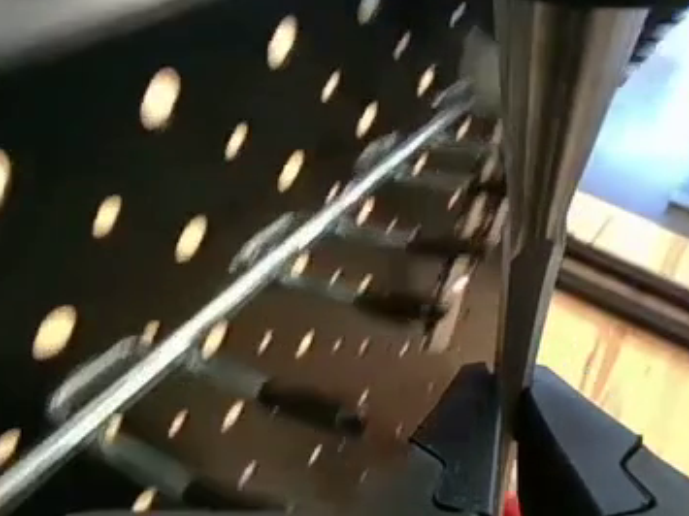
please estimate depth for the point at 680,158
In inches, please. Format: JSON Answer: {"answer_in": 104.2}
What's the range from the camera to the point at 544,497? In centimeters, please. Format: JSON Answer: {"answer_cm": 7.2}
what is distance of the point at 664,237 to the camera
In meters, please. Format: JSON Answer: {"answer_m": 0.730}
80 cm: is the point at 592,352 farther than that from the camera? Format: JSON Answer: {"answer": false}
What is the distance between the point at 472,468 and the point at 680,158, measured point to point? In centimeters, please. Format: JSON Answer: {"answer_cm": 302.1}
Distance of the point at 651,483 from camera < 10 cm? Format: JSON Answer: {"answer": true}
